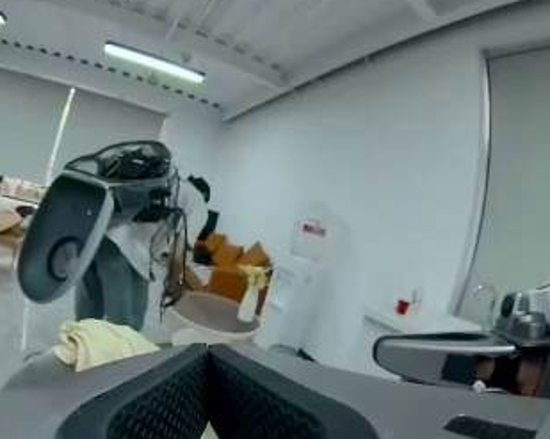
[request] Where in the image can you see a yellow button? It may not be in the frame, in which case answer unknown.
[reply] unknown
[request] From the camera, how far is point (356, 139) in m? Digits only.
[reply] 2.35
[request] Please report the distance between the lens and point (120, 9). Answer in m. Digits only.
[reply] 1.98
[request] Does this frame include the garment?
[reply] Yes.
